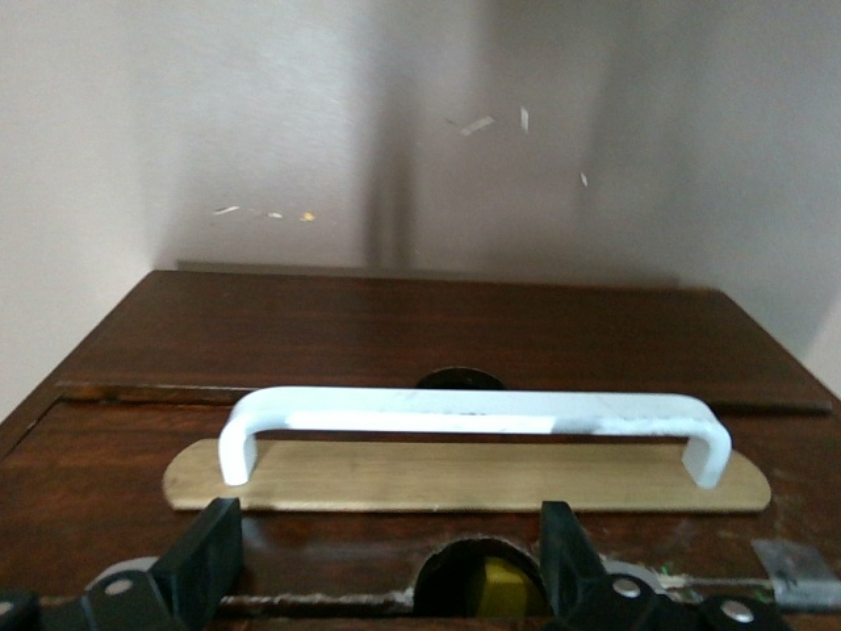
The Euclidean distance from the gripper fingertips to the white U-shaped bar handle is 5.2 cm.
